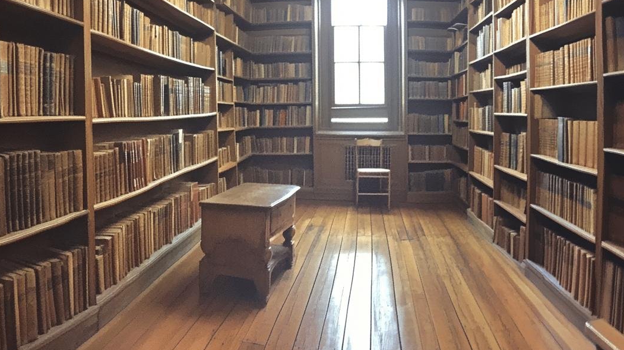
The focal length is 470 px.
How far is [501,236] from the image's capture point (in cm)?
402

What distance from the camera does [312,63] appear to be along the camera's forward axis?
643 cm

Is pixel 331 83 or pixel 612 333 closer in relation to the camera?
pixel 612 333

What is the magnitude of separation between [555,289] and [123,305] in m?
2.59

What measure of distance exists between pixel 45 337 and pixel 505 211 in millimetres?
3602

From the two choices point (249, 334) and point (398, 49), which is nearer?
point (249, 334)

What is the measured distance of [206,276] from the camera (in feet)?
9.83

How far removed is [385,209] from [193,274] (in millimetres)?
3066

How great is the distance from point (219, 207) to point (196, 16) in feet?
7.47

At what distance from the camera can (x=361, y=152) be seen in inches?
253

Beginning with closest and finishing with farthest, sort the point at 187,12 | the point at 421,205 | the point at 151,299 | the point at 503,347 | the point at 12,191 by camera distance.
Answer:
the point at 12,191 → the point at 503,347 → the point at 151,299 → the point at 187,12 → the point at 421,205

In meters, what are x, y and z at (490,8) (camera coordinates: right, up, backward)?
(1.74, 1.62, -4.60)

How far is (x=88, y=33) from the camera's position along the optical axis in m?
2.38

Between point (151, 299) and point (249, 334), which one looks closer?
point (249, 334)

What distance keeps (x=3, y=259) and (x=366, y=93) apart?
5.28 meters

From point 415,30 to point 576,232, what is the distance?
4478 mm

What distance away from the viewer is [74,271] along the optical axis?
7.55ft

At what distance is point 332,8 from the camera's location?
21.7 ft

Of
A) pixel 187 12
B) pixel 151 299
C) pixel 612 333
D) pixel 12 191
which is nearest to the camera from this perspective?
pixel 612 333

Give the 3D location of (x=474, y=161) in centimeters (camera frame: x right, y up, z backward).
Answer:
(178, 15, -518)

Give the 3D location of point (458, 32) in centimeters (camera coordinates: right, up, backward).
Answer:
(187, 181, -602)

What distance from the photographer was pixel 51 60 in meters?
2.17

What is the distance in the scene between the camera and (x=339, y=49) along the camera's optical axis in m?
6.67
